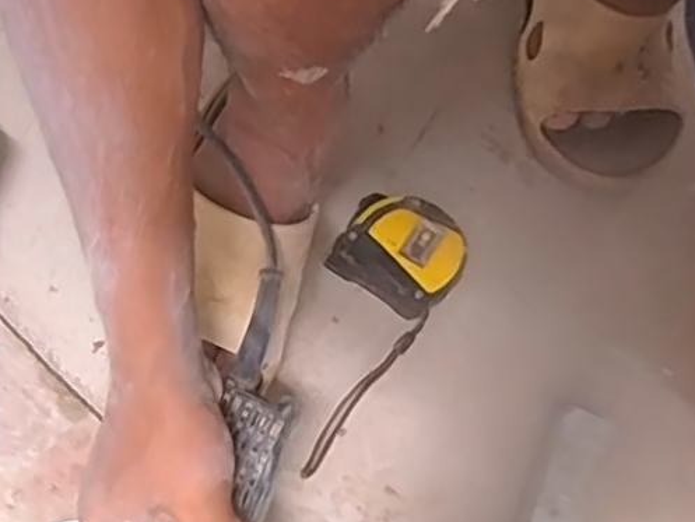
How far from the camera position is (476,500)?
1.682 feet

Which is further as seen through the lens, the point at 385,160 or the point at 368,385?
the point at 385,160

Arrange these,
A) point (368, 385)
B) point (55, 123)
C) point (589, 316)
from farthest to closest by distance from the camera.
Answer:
1. point (589, 316)
2. point (368, 385)
3. point (55, 123)

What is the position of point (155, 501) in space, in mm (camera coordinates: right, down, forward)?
(-84, 106, 337)

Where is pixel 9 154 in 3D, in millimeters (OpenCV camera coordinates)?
(-238, -76, 531)

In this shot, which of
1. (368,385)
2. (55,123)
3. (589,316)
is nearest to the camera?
(55,123)

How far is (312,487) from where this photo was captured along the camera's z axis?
1.606 ft

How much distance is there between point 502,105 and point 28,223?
0.358 m

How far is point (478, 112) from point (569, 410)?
0.226m

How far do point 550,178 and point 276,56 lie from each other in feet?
1.034

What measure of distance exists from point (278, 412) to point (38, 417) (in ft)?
0.539

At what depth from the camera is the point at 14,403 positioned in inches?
17.79

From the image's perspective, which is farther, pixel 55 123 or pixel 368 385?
pixel 368 385

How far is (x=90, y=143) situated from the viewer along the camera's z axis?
315mm

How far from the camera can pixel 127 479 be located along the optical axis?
1.115 feet

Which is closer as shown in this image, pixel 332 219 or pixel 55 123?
pixel 55 123

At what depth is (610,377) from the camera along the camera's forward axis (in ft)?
1.868

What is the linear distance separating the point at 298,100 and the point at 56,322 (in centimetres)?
21.4

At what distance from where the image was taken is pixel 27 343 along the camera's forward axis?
471mm

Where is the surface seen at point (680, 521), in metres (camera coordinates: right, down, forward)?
(0.199, 0.162, 0.536)

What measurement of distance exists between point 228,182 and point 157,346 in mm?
152

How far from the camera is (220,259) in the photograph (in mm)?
456

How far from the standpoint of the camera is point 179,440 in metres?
0.339
